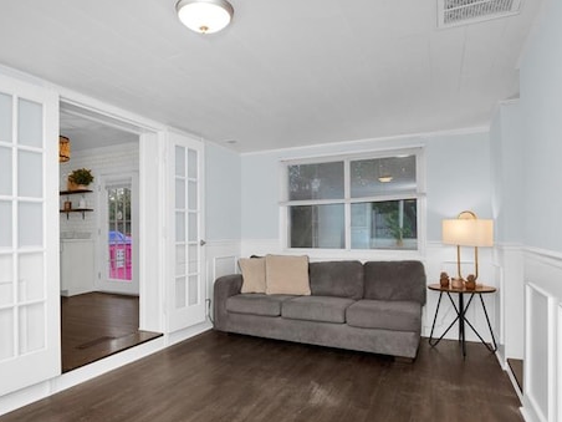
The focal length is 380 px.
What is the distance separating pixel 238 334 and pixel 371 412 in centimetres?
213

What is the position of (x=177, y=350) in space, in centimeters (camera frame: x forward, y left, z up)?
(375, 108, -144)

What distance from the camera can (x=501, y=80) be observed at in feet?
10.2

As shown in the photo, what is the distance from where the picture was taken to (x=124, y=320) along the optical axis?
4474mm

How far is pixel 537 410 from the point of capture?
2242mm

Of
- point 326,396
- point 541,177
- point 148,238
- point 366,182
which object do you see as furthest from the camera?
point 366,182

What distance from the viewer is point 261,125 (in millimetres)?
4123

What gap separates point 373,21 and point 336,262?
2881mm

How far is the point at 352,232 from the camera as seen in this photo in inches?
195

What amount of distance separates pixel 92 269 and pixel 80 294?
0.49 meters

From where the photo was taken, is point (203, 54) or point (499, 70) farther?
point (499, 70)

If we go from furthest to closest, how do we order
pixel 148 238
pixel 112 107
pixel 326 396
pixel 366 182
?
pixel 366 182, pixel 148 238, pixel 112 107, pixel 326 396

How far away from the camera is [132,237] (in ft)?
20.9

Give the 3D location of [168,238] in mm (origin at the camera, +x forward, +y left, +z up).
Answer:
(3903, 1200, -292)

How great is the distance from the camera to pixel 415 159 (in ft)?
15.6

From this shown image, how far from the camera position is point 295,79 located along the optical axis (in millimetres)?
2950

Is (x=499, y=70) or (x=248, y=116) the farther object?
(x=248, y=116)

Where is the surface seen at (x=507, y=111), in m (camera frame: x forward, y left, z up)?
(3.54, -1.92, 0.84)

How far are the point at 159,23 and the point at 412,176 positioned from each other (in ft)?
11.7

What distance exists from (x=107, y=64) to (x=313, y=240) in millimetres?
3412

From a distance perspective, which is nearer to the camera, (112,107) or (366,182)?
(112,107)

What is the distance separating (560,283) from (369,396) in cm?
153

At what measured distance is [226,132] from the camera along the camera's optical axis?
4408mm
